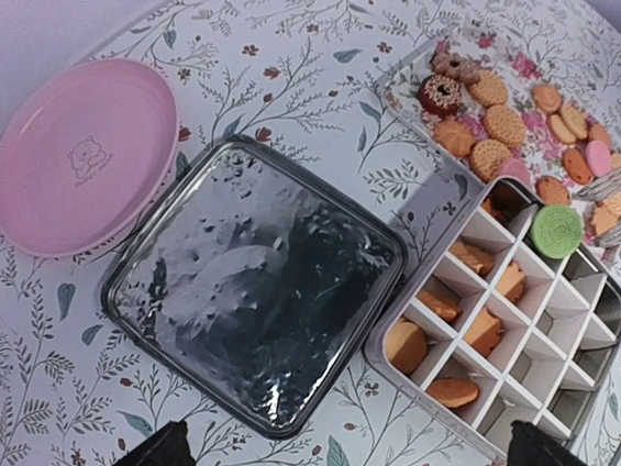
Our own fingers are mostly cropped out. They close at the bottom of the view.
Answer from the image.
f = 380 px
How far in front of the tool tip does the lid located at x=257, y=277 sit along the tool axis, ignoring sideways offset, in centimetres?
Roughly 18.1 centimetres ahead of the tips.
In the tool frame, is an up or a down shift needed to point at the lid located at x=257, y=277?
Move the gripper down.
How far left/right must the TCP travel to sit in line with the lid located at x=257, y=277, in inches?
Best guess: 2.7 inches to the left.
